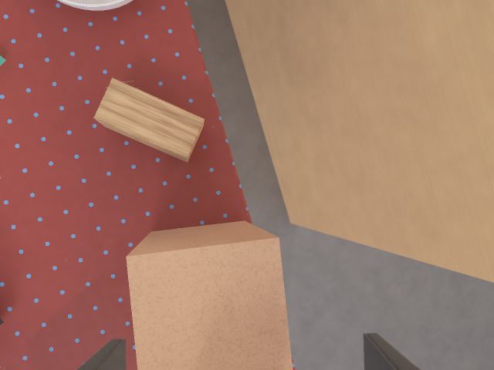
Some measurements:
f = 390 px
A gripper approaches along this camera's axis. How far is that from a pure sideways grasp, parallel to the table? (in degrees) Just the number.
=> 82
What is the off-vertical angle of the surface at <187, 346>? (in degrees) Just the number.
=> 90
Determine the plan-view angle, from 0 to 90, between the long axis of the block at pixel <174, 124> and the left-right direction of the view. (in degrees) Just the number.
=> 23
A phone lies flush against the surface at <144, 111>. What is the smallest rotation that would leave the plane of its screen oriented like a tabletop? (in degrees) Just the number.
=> 0
